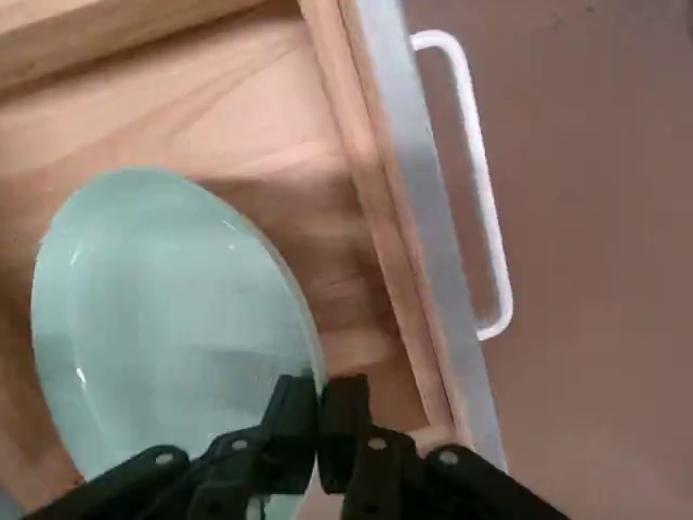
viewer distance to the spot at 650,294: 53.2 cm
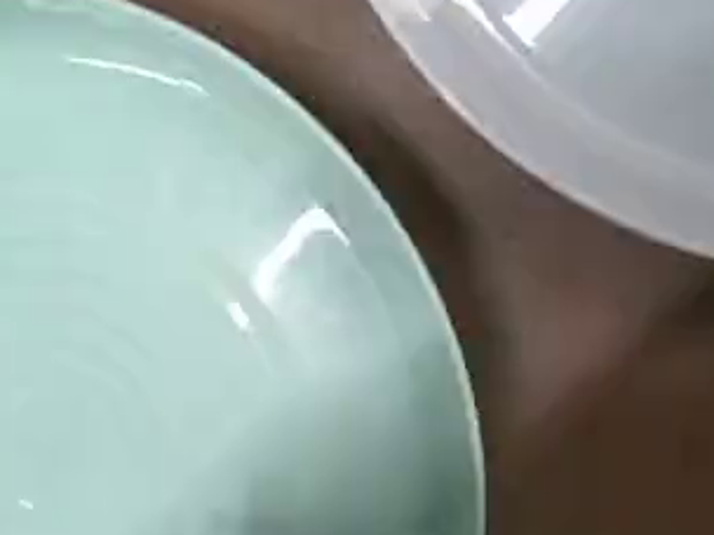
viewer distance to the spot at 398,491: 18.0 cm
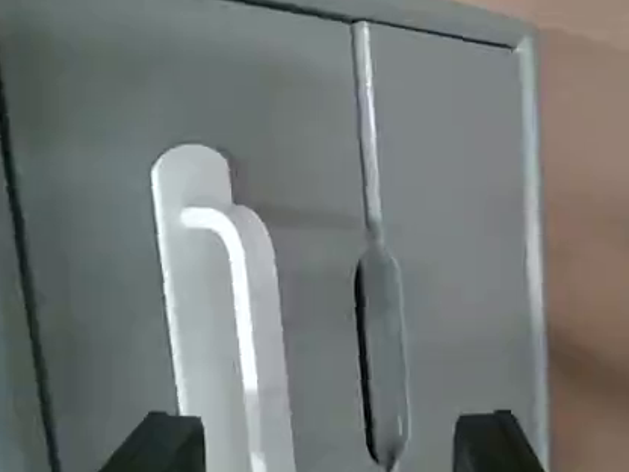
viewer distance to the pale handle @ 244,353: 18.9 cm
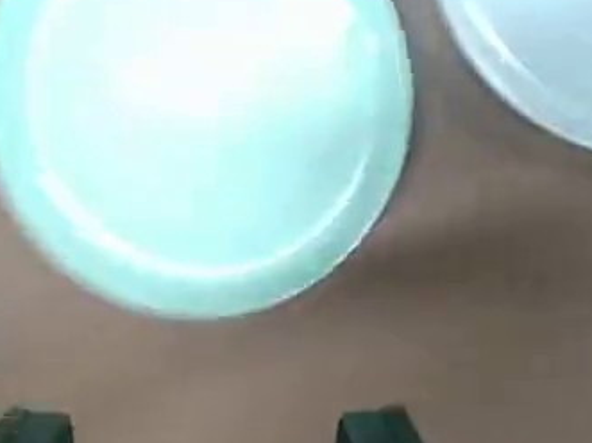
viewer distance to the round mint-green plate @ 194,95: 29.9 cm
